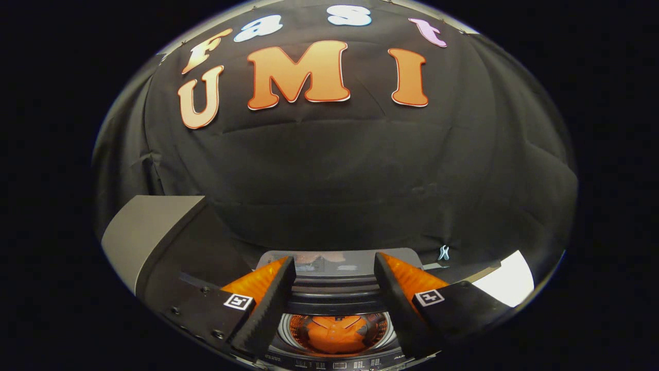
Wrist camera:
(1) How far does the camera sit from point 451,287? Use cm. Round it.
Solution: 6 centimetres
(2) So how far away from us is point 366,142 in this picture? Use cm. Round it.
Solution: 63 centimetres
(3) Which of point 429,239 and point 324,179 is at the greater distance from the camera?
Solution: Point 429,239
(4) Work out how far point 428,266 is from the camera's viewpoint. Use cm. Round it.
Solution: 112 centimetres
